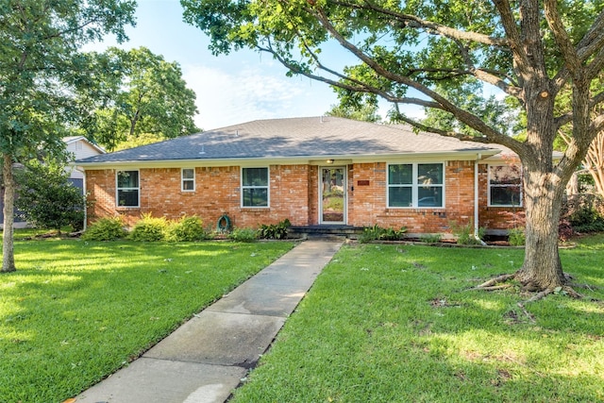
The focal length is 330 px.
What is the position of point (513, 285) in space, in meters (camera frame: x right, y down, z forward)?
(3.38, 1.34, 5.34)

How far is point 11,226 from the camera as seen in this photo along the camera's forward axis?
7.01m

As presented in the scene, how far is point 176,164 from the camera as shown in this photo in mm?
12242

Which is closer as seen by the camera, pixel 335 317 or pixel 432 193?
pixel 335 317

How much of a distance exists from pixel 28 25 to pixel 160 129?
21892 mm

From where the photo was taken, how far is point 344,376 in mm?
2979

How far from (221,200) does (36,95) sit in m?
6.20

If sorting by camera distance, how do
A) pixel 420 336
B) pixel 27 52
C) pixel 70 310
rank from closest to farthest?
pixel 420 336, pixel 70 310, pixel 27 52

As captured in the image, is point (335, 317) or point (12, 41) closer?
point (335, 317)

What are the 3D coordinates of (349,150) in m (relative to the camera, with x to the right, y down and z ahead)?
(1.54, -1.65, 10.83)

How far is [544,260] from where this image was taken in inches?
203

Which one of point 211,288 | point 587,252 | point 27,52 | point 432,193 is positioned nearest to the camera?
point 211,288

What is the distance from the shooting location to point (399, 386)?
9.24ft

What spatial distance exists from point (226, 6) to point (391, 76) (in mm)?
3754

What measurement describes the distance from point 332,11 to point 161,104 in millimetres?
23785

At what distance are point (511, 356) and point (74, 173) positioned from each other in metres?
22.5

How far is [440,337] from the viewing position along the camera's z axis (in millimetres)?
3689

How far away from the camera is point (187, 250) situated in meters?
9.20

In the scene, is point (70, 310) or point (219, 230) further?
point (219, 230)

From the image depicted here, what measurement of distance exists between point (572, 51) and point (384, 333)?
164 inches

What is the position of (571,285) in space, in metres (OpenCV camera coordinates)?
(4.23, 1.32, 5.25)

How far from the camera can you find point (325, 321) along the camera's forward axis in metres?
4.18

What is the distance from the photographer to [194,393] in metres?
2.81
